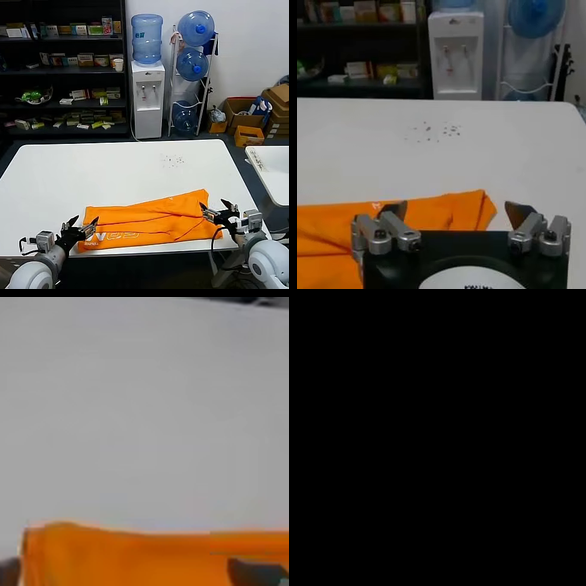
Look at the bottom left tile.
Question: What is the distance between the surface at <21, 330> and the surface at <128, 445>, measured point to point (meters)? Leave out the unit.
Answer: 0.19

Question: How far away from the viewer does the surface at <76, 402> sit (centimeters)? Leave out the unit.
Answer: 44

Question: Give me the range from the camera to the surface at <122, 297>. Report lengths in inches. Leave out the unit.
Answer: 26

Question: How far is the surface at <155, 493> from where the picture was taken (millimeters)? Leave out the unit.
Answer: 365

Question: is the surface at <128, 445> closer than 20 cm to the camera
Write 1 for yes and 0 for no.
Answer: 0

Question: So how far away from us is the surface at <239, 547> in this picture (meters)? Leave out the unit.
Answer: 0.33

